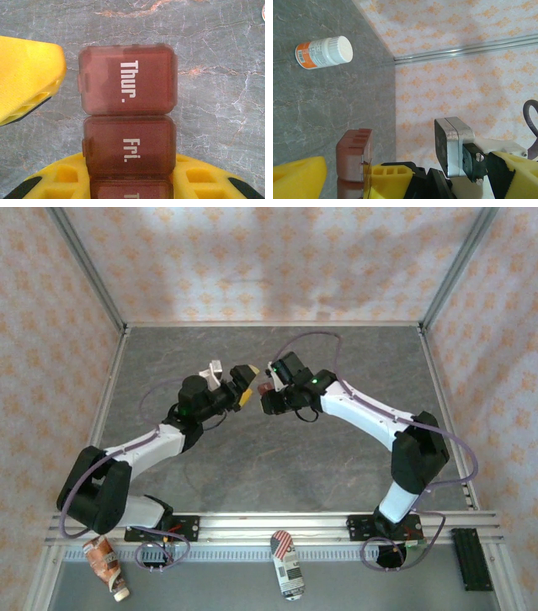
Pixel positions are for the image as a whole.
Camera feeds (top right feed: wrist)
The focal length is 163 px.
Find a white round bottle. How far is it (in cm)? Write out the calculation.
Pixel: (325, 52)
Endpoints: (296, 58), (351, 48)
Apparent size = sqrt((351 - 296)^2 + (58 - 48)^2) = 56 px
Actual size ≈ 9.0 cm
Depth = focal length * actual size / apparent size = 163 * 9.0 / 56 = 26.2 cm
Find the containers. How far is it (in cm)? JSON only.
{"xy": [354, 154], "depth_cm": 11.0}
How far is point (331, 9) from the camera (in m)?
0.36
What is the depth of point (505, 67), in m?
0.73
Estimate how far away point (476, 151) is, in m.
0.11
